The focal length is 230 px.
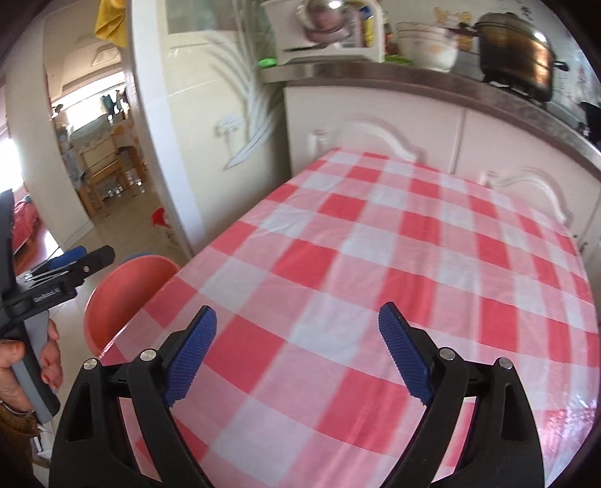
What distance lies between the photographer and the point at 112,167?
1568mm

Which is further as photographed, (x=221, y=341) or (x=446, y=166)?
(x=446, y=166)

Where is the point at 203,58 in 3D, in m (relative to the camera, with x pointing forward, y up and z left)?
(0.342, 0.401, 0.201)

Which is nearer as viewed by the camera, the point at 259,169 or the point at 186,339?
the point at 186,339

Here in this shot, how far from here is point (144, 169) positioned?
2.099 m

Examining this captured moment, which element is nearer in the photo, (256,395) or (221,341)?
(256,395)

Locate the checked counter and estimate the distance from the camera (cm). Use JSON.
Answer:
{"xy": [376, 244], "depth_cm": 25.2}

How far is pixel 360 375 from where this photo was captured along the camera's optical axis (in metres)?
0.150

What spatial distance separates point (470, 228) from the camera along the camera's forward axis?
0.838ft

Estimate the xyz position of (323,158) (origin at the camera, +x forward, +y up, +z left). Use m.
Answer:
(0.443, 0.174, -0.054)

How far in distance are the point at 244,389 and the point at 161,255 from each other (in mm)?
1275

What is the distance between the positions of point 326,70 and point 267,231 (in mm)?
360

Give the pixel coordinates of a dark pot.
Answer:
(515, 53)

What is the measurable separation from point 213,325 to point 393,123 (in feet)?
1.534

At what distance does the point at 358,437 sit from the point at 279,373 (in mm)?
79

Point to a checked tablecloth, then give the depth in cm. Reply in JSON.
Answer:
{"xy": [376, 263], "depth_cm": 23.2}

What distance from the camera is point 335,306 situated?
199mm

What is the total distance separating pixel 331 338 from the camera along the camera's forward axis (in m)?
0.178

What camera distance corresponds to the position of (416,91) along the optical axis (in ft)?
1.040

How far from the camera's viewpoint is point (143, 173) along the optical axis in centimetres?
209.7
